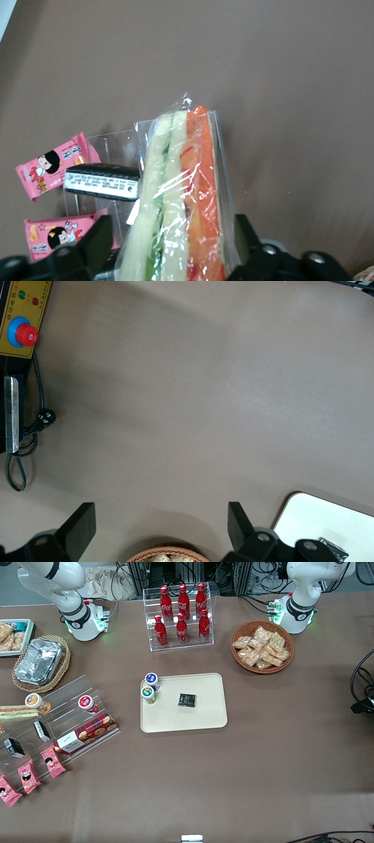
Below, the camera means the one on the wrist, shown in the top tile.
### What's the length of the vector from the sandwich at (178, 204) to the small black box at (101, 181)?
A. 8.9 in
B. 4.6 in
B.

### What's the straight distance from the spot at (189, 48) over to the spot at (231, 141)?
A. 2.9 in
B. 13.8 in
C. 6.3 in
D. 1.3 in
C.

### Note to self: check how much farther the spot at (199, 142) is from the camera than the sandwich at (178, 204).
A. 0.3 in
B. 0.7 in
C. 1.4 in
C.

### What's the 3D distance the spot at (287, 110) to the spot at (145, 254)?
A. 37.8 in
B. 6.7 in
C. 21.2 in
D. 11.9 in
D.

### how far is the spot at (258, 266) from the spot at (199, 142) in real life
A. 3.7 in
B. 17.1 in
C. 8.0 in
A.

